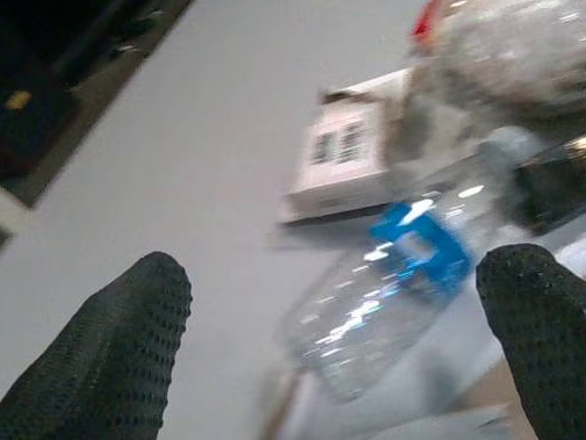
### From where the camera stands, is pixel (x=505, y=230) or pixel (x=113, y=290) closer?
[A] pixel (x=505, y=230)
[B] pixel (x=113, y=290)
[B] pixel (x=113, y=290)

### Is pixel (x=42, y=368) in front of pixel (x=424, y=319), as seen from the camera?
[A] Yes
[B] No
[A] Yes

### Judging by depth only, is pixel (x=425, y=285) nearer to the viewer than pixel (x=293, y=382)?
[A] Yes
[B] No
[A] Yes

